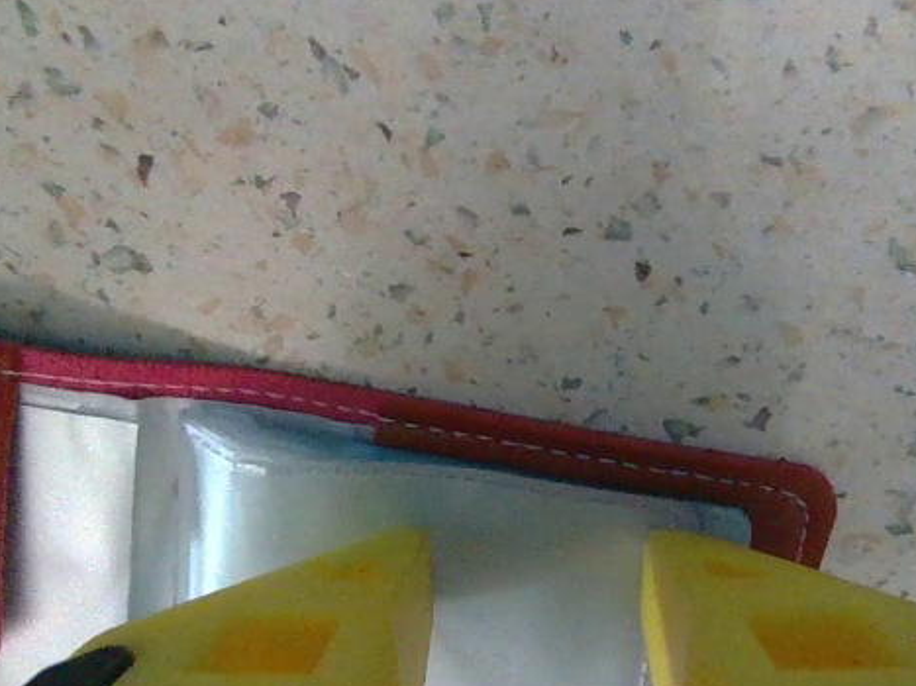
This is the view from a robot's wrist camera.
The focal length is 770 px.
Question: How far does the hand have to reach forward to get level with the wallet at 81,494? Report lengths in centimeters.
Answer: 0.7 cm

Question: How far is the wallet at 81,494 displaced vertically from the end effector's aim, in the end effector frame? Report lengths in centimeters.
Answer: up 0.4 cm

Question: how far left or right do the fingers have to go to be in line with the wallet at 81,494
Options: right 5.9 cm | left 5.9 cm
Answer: left 5.9 cm

